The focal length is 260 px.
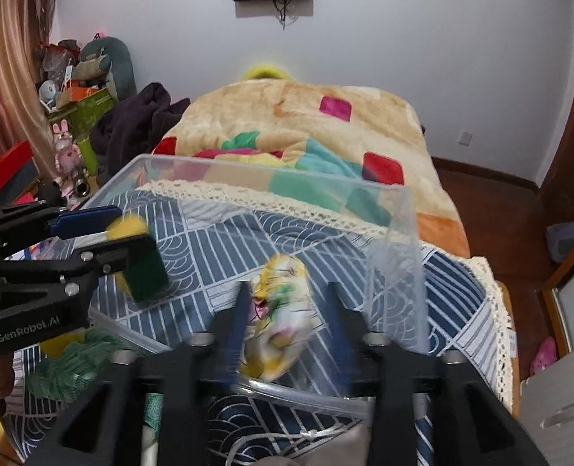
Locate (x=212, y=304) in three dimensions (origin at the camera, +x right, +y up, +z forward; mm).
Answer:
(-59, -57, 195)

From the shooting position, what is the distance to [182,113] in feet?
2.341

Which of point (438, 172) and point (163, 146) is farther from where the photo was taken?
point (438, 172)

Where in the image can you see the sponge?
(146, 273)

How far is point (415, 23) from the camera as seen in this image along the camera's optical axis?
901mm

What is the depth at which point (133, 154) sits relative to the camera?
61.3cm

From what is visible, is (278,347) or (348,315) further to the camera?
(278,347)

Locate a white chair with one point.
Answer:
(571, 403)

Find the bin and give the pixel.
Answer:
(402, 218)

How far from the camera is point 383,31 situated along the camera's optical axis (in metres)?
0.987

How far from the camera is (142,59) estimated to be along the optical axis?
1.201 metres

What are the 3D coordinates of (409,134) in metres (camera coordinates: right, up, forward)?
(0.325, 0.259, 0.600)

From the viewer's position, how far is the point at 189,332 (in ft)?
0.580

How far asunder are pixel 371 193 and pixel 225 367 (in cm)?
17.1

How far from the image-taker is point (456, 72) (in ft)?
3.411

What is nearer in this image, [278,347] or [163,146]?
[278,347]

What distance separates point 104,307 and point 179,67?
1.595m

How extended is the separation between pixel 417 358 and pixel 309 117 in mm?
578

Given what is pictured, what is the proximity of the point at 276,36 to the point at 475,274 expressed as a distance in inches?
55.98

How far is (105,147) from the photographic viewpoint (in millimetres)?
691
